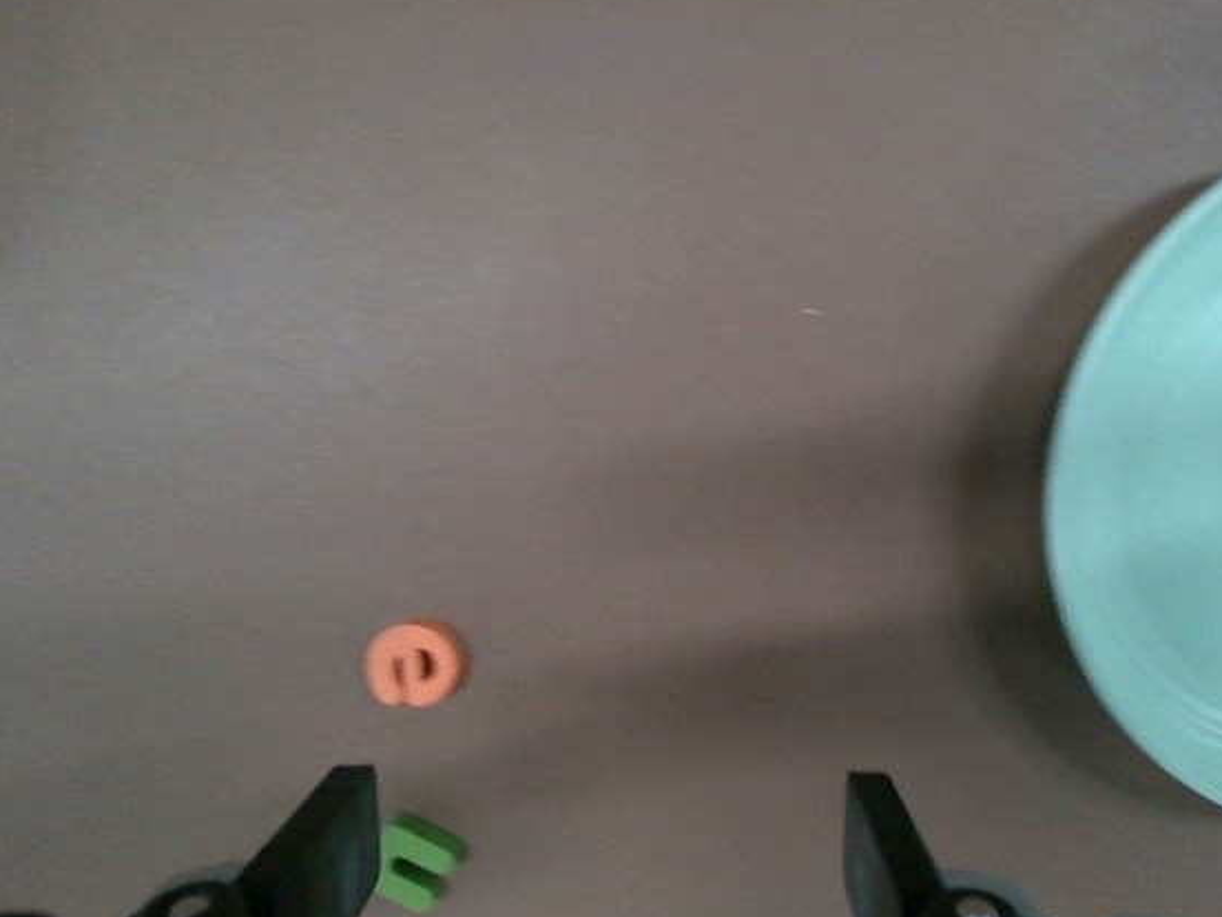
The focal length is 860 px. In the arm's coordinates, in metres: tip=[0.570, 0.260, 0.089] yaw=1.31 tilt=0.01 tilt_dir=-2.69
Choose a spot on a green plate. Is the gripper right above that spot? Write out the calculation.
Green plate: pixel (1200, 592)
Spot straight below the gripper: (637, 650)
Error right in the picture ≈ 0.165 m
Error up in the picture ≈ 0.016 m
Picture right, in the arm's axes = (cos(yaw), sin(yaw)) = (cos(1.31), sin(1.31)) = (0.258, 0.966)
Picture up, in the arm's axes = (-sin(yaw), cos(yaw)) = (-0.966, 0.258)
Move = error right × picture right + error up × picture up = 0.165 × (0.258, 0.966) + 0.016 × (-0.966, 0.258) = (0.027, 0.164) m
New position = tip + move = (0.570, 0.260) + (0.027, 0.164) = (0.597, 0.424) m
Distance to move = √(0.027² + 0.164²) = 0.166 m
Lined up (within 0.02 m)? 0.166 ≥ 0.02, so no
